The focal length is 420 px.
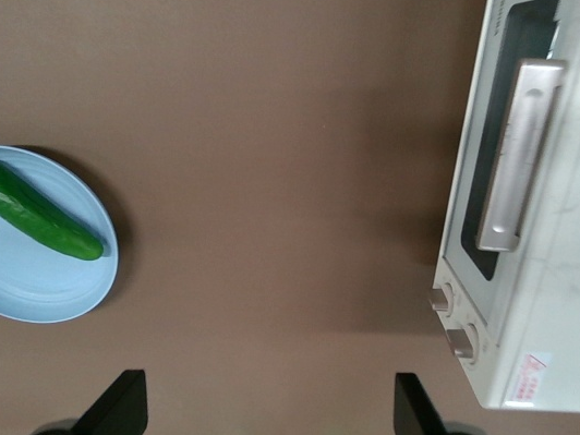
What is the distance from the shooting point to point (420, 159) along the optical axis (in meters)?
0.47

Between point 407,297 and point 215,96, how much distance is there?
0.34 metres

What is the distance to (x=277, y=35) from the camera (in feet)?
1.41

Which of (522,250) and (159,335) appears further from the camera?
(159,335)

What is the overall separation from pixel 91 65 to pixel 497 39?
0.40m

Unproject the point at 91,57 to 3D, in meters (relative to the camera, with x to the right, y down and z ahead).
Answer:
(-0.204, -0.165, 0.440)

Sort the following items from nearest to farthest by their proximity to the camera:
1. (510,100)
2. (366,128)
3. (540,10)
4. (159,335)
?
1. (510,100)
2. (540,10)
3. (366,128)
4. (159,335)

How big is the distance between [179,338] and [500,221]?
1.438 feet

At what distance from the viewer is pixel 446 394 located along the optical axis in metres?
0.60

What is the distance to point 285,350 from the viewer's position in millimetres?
575

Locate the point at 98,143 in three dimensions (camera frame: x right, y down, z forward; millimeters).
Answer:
(-211, -82, 473)

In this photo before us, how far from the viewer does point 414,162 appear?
1.553 feet

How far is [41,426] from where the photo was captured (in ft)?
2.08

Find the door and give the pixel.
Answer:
(481, 172)

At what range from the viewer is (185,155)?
18.74 inches

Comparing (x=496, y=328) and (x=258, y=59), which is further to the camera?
(x=258, y=59)

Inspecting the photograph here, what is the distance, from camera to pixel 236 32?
16.84 inches

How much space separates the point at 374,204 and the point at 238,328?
0.25 metres
